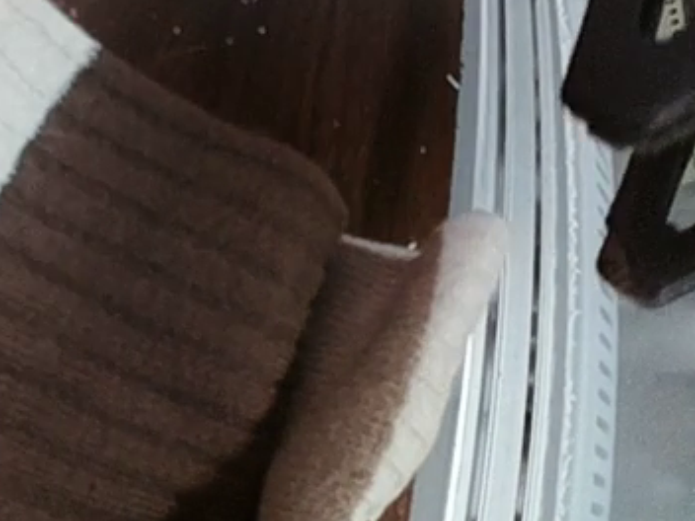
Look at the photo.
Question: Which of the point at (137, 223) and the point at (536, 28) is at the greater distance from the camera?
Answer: point at (536, 28)

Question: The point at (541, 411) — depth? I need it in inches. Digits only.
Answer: 7.7

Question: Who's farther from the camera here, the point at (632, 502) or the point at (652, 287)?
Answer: point at (632, 502)

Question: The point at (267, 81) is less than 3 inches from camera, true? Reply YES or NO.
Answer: NO

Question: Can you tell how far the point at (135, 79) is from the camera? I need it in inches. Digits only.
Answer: 3.7

